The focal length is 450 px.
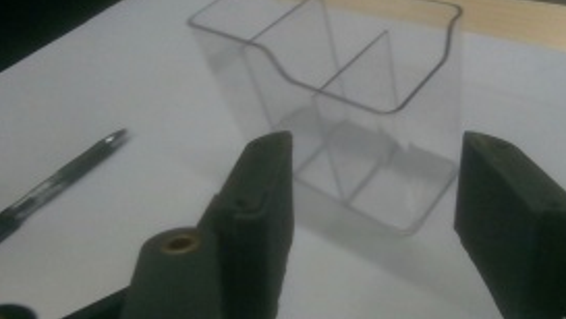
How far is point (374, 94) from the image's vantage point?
230 millimetres

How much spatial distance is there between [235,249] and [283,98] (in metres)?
0.15

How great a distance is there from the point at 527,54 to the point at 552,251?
0.29 metres

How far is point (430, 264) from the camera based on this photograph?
218 millimetres

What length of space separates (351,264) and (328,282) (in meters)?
0.01

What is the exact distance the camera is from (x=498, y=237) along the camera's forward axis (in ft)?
0.26

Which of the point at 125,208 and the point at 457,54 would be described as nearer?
the point at 457,54

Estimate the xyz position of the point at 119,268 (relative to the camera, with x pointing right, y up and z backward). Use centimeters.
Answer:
(-9.1, -6.1, -27.0)

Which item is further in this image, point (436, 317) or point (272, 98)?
point (272, 98)

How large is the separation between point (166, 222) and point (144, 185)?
1.67 inches

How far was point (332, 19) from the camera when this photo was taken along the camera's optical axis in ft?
0.81

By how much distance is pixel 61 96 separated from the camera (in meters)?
0.42

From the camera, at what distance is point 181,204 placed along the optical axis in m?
0.29

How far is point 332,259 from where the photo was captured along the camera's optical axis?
9.23 inches

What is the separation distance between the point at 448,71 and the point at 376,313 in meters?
0.12

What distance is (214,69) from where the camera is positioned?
25.2 cm

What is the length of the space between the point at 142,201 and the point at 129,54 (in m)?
0.20

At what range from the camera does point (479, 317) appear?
0.634ft

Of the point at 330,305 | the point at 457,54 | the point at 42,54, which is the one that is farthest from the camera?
the point at 42,54

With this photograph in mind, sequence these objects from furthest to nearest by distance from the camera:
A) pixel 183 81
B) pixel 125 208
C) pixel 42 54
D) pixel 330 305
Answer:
pixel 42 54, pixel 183 81, pixel 125 208, pixel 330 305

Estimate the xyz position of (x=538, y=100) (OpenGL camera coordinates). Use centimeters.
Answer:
(16.4, 3.8, -27.1)

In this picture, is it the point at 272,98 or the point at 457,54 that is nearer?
the point at 457,54

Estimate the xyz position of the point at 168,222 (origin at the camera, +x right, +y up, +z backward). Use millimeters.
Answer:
(-68, -38, -284)
